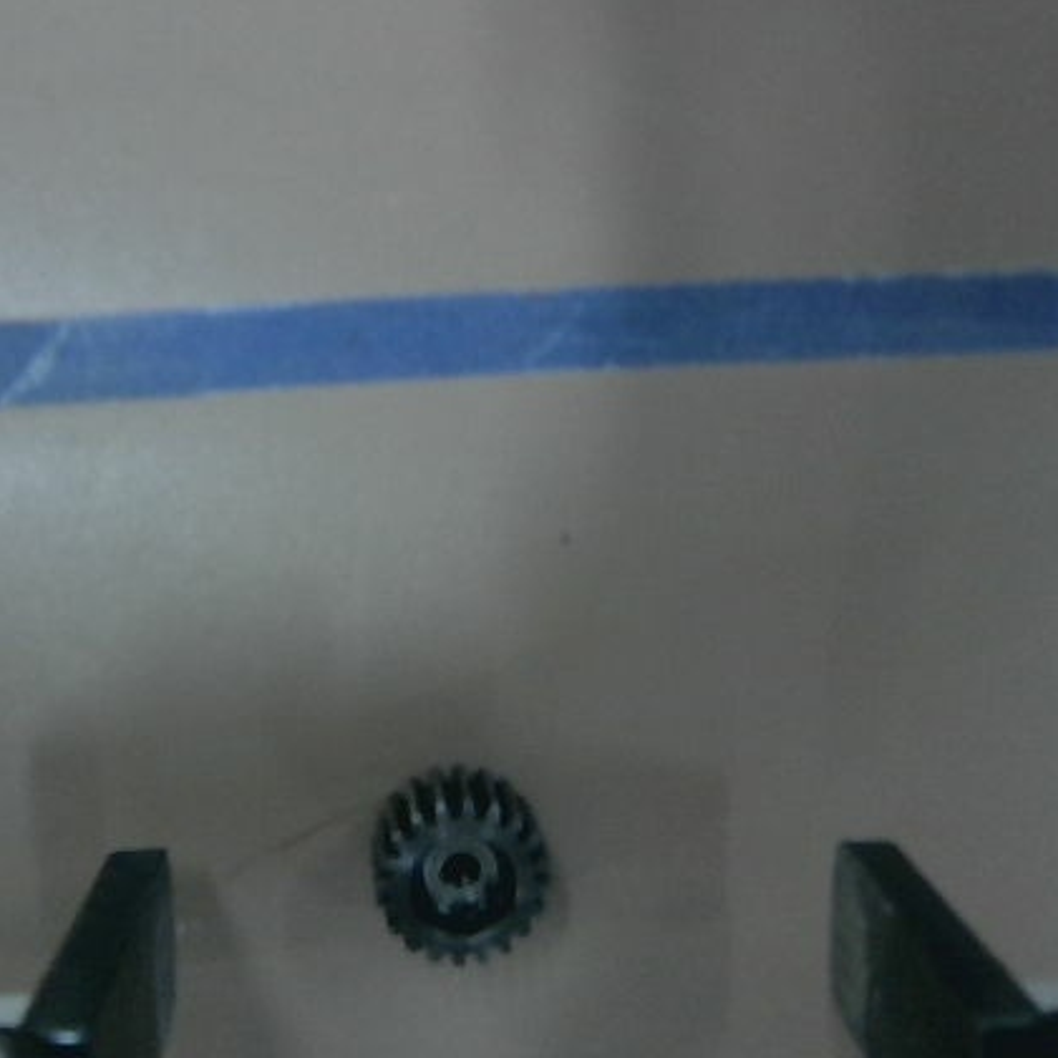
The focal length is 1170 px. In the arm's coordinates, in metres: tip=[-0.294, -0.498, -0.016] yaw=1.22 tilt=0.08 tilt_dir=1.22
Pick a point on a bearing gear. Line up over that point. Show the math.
Bearing gear: pixel (462, 855)
Going straight down, the gripper lands at: (495, 877)
Error right in the image ≈ -0.006 m
Error up in the image ≈ 0.008 m
Image right, in the arm's axes = (cos(yaw), sin(yaw)) = (cos(1.22), sin(1.22)) = (0.344, 0.939)
Image up, in the arm's axes = (-sin(yaw), cos(yaw)) = (-0.939, 0.344)
Move = error right * image right + error up * image up = -0.006 * (0.344, 0.939) + 0.008 * (-0.939, 0.344) = (-0.010, -0.003) m
Goal = tip + move = (-0.294, -0.498) + (-0.010, -0.003) = (-0.304, -0.501) m
Length of the move = sqrt((-0.010)^2 + (-0.003)^2) = 0.010 m
Lined up to begin with (within 0.02 m)? 0.010 < 0.02, so yes
